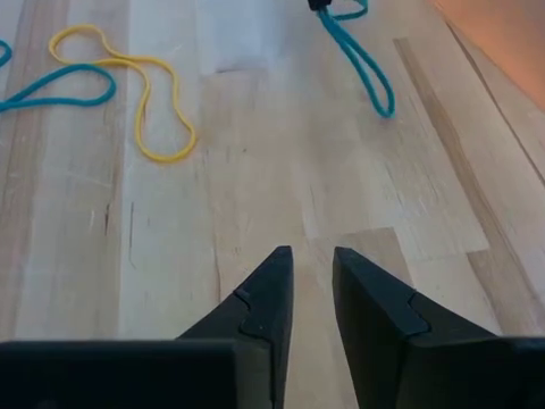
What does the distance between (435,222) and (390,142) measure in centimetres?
5.3

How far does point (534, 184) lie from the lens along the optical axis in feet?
0.630

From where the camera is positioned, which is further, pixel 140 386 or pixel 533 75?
pixel 533 75

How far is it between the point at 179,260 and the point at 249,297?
0.113 metres

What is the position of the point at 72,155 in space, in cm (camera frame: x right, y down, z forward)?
(-11.2, -2.8, 21.0)

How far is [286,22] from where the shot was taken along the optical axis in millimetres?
261

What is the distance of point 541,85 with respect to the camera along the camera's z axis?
0.716 ft

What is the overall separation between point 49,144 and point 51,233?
5.8 centimetres

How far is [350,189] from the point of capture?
19.4 centimetres

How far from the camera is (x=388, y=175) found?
0.648ft

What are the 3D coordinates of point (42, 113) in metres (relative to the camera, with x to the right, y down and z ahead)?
(-0.137, -0.055, 0.225)

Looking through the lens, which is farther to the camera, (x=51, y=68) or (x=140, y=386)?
(x=51, y=68)

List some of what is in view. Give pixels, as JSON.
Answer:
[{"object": "yellow band", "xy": [154, 78]}]

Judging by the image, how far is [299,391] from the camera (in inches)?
5.88

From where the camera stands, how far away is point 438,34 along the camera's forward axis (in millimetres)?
251

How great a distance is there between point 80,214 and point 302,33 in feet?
0.599

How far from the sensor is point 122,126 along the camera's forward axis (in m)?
0.218
